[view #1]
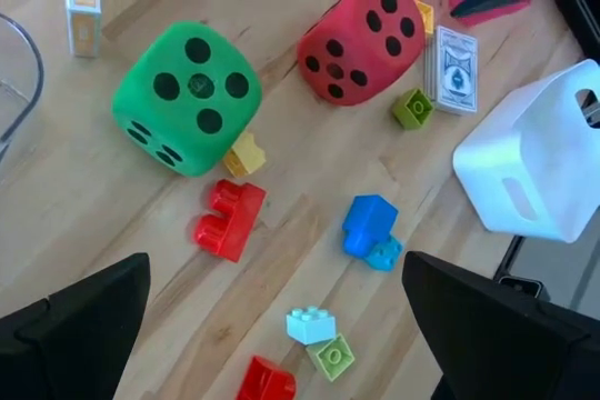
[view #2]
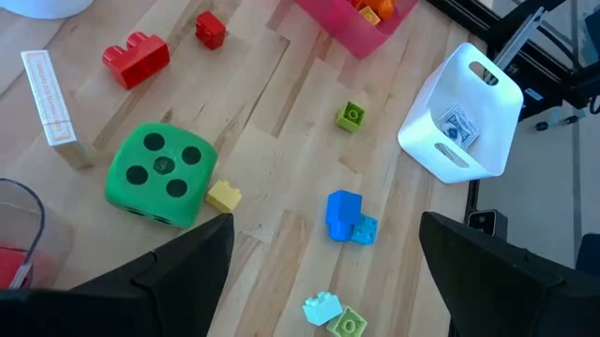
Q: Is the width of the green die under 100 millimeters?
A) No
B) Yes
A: B
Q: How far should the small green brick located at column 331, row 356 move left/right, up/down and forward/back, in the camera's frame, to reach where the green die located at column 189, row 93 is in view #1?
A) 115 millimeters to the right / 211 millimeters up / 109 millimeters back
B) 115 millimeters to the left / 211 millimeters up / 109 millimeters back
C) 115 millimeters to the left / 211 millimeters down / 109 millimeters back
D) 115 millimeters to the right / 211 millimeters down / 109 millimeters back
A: B
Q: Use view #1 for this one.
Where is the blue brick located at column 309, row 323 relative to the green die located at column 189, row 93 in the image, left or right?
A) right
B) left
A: A
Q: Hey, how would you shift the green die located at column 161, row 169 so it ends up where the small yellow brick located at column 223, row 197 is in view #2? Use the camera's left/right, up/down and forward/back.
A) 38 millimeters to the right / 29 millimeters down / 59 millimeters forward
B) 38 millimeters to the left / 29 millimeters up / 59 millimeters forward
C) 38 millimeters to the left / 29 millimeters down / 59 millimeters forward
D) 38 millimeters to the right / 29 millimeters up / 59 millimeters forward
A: A
